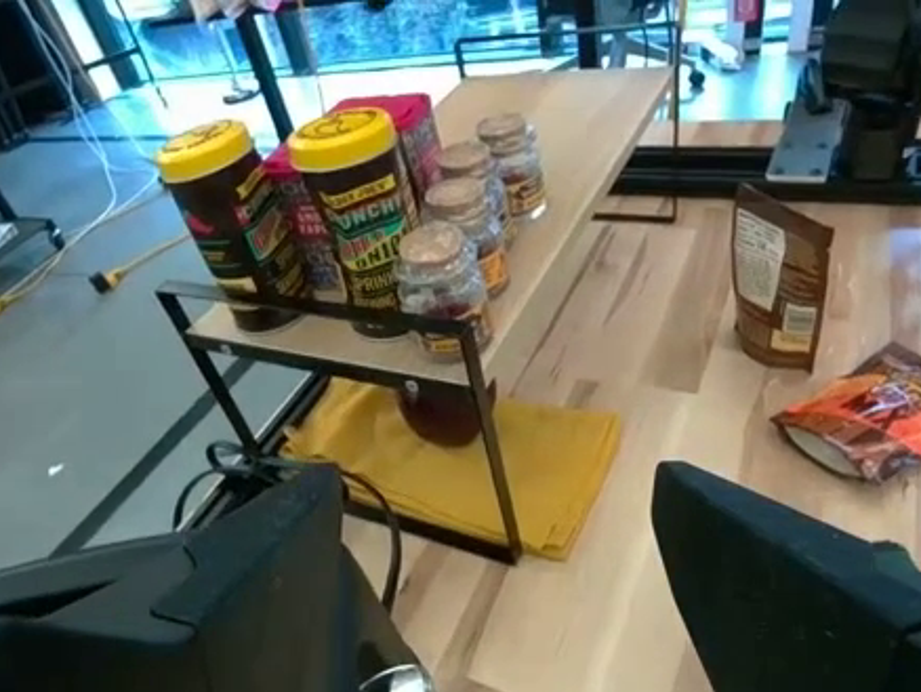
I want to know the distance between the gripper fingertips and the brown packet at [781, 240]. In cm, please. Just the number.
40.2

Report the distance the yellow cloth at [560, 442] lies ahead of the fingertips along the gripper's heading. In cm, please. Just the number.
33.1

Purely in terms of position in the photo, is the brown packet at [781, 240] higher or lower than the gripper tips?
higher

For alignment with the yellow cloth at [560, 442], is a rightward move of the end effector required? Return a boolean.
true

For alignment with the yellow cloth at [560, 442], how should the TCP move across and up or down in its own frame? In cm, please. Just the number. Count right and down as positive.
8.2, 14.1

